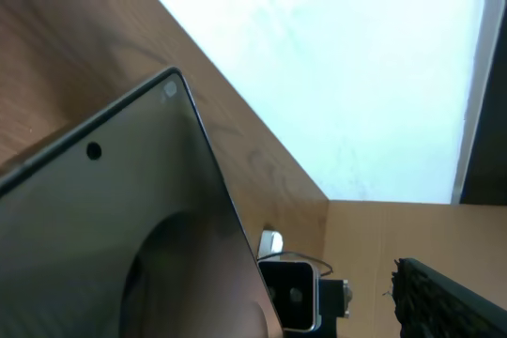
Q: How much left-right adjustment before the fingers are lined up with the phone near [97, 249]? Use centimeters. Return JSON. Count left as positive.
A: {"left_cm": 3}
